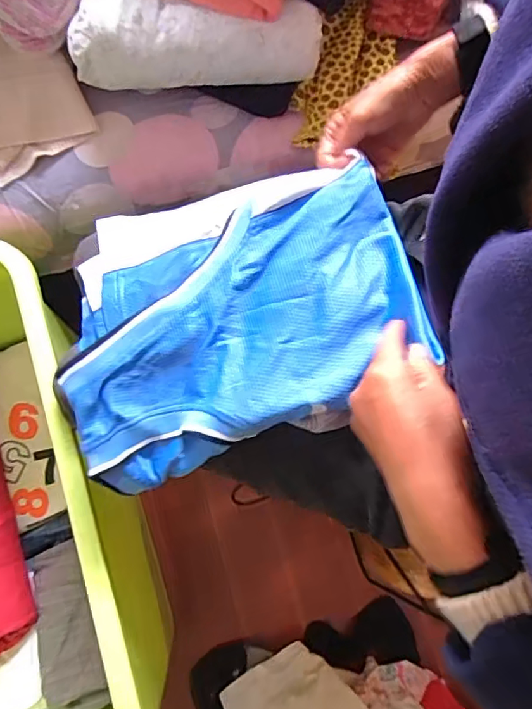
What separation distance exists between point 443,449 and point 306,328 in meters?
0.167

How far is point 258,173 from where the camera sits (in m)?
0.598

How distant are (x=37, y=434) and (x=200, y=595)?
384 mm

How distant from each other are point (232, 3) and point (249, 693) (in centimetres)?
91.8

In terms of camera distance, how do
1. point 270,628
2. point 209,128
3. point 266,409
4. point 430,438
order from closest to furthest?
point 430,438
point 266,409
point 209,128
point 270,628

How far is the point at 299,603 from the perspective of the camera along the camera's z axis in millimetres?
862

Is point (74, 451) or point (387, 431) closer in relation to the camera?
point (387, 431)

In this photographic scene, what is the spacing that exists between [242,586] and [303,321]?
615mm

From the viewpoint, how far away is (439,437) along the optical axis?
0.977ft

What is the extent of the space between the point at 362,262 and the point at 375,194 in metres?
0.062

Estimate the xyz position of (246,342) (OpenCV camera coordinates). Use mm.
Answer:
(-18, -12, 438)

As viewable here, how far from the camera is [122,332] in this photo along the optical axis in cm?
43.8

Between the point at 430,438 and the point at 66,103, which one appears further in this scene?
the point at 66,103

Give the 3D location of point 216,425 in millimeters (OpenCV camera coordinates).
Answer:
(-42, 58, 421)

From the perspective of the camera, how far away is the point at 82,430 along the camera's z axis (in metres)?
0.436

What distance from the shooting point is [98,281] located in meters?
0.468

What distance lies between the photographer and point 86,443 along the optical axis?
0.437 m

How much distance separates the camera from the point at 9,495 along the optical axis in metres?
0.767

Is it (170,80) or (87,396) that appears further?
(170,80)

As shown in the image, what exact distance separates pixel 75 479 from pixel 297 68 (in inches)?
19.37

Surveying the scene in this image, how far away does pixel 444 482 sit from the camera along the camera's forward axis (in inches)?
11.17

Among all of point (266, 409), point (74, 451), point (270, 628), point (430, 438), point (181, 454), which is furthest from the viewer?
point (270, 628)

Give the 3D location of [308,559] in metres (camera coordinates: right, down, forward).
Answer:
(0.070, 0.343, 0.874)
